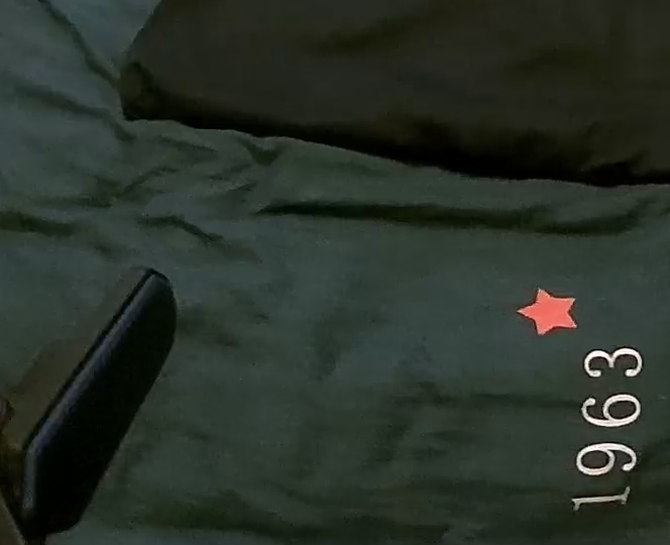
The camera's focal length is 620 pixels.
Distance of pixel <102, 365> relative to pixel <90, 74>?
(1) 350 millimeters
(2) 195 millimeters
1
What's the depth of pixel <265, 331> in this frame?
(1) 1447 millimeters
(2) 306 millimeters
(3) 3145 millimeters
(4) 665 millimeters
2
Given pixel <130, 194> and pixel <157, 524>, return the one closer to the camera.
(1) pixel <157, 524>
(2) pixel <130, 194>
1
How far does pixel <129, 187> lie from the point of view of this shot?
(1) 188 millimeters
(2) 344 millimeters
(3) 630 millimeters
2
100 millimeters: is pixel <166, 440> farther than that from the camera?
(1) Yes
(2) No
1
